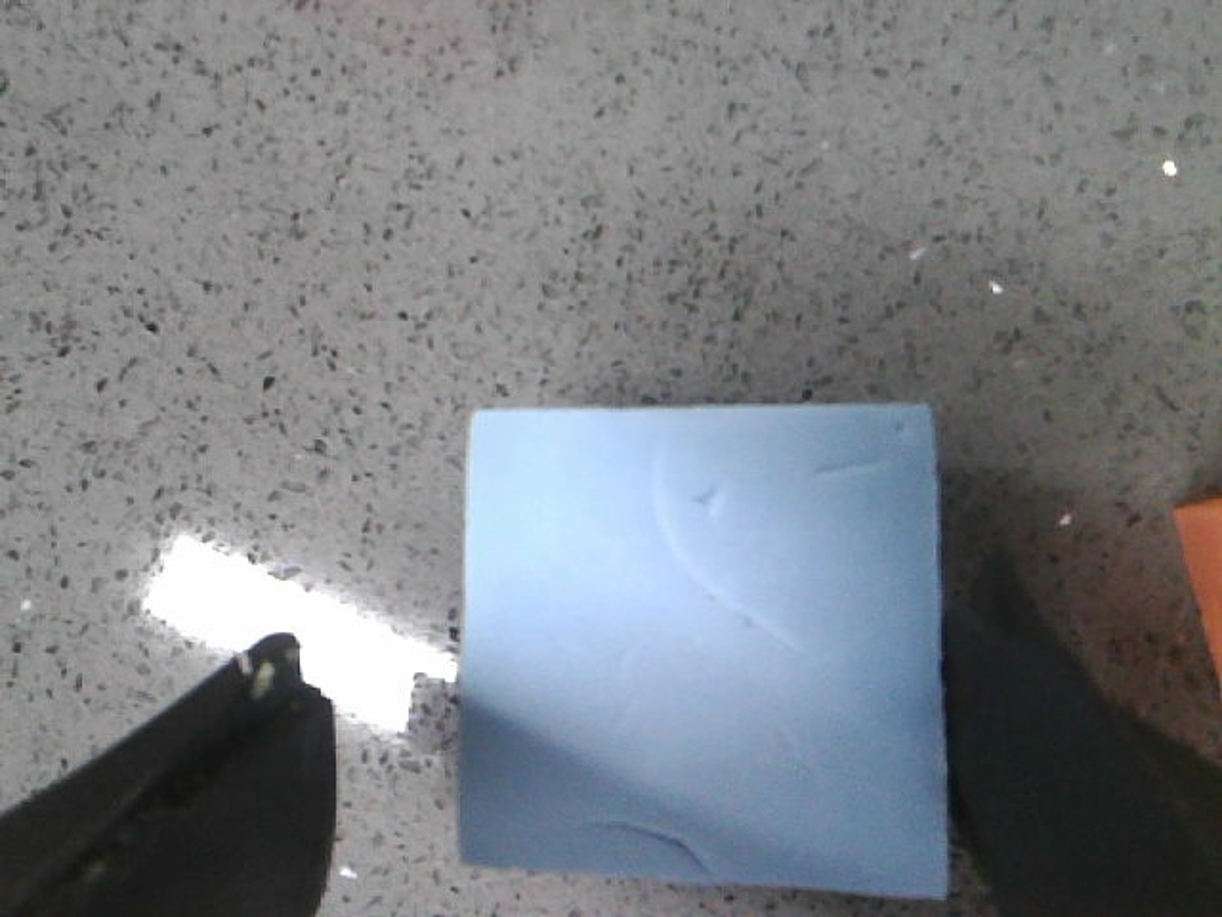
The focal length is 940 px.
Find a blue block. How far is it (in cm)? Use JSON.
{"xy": [701, 682], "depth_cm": 11.7}
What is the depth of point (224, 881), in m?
0.09
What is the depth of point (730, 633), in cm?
11.7
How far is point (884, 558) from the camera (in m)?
0.12
